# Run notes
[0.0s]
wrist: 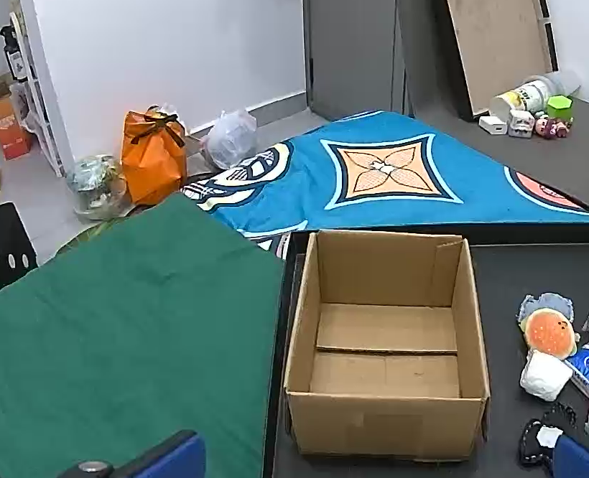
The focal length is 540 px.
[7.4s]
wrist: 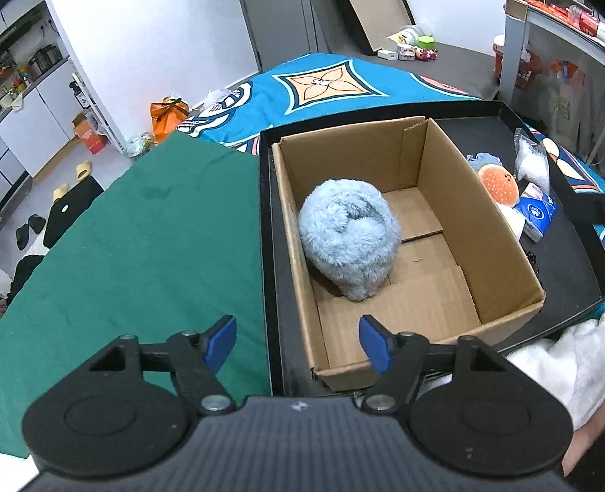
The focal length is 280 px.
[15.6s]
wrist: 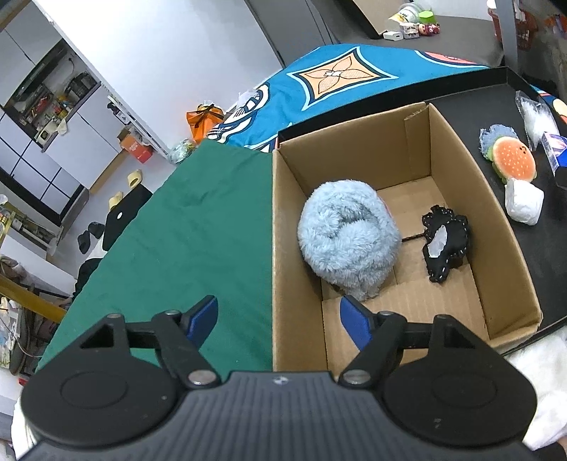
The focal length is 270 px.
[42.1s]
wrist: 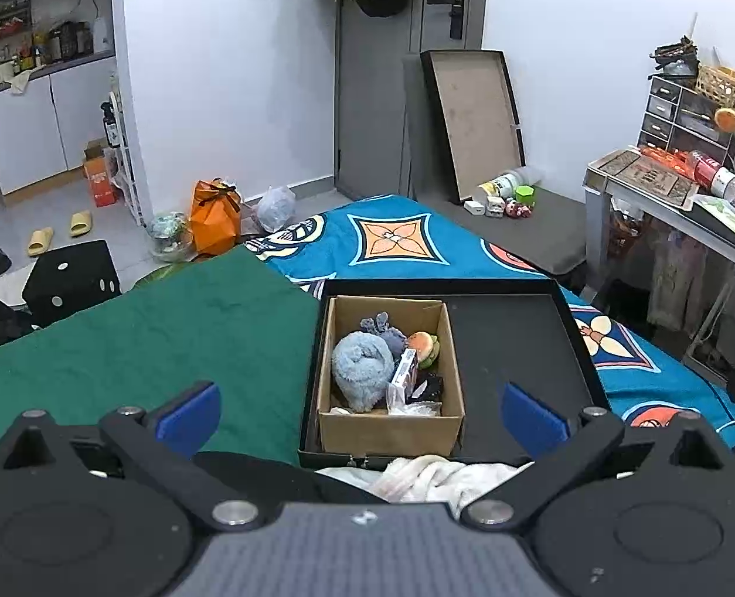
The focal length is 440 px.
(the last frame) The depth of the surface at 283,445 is 520 mm.
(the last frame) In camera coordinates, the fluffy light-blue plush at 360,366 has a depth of 528 mm.
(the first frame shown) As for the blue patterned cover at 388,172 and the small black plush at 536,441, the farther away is the blue patterned cover.
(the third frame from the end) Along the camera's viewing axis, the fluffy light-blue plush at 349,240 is 205 mm out.
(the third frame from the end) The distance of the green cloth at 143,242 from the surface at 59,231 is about 828 mm.
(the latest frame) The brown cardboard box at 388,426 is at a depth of 442 mm.
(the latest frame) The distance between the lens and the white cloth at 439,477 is 440 mm.
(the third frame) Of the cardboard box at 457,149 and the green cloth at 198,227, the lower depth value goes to the cardboard box.
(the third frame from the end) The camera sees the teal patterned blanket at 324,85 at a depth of 483 mm.
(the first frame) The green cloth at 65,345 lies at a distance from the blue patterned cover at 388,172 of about 516 mm.
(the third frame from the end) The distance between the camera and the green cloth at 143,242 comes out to 354 mm.
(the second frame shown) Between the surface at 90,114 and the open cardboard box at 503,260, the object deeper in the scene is the surface at 90,114.
